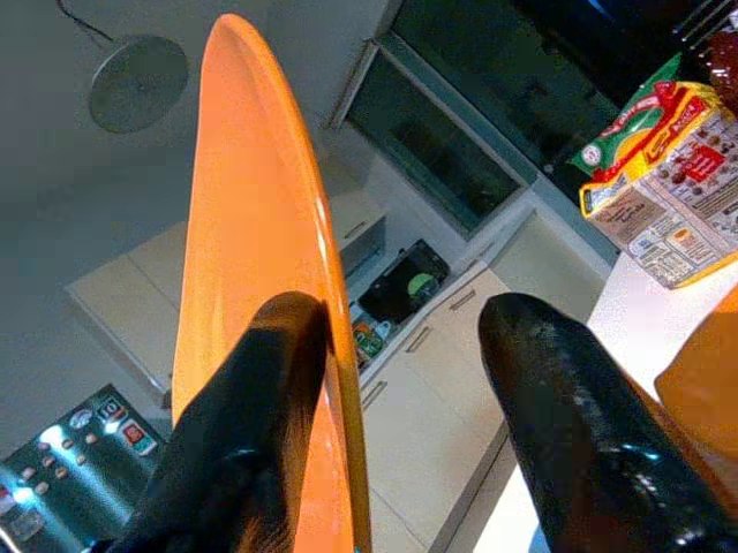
**Out of the surface at (255, 375) and the surface at (684, 259), which one is the farther away?**
the surface at (684, 259)

**I want to know how far the surface at (316, 180) is from the camera.**
3.5 inches

**Measure the straight-line distance from the surface at (322, 192) to the surface at (649, 134).**
18.7 inches

**The surface at (322, 192) is how far from the camera?**
3.5 inches

**How far off is the surface at (230, 317) from the surface at (725, 163)?**
16.5 inches

**Tell me how far into the scene the surface at (649, 134) sits, measured from the camera.**
17.8 inches

**Can you tell how far the surface at (230, 317) is from the camera?**
8.0 inches

